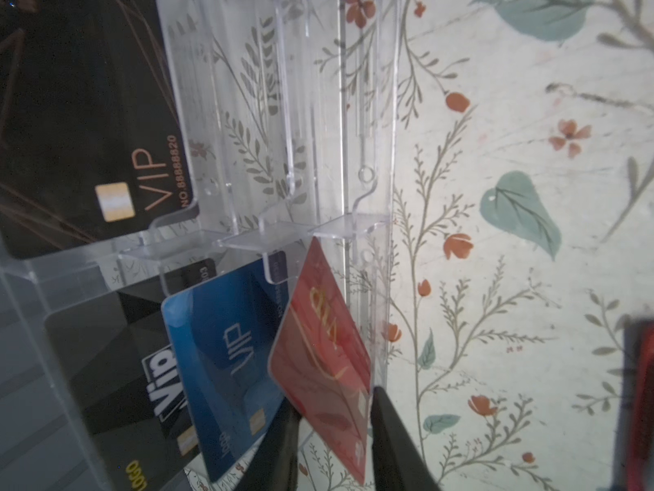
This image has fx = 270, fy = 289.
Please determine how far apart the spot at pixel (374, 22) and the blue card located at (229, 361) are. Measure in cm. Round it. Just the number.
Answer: 14
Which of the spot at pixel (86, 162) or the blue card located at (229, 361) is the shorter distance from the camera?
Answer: spot at pixel (86, 162)
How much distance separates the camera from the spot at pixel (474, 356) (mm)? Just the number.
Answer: 128
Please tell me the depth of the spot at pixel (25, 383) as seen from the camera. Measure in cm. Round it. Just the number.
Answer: 27
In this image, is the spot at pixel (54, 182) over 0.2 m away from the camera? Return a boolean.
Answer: False
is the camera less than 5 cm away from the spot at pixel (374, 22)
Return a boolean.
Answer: False
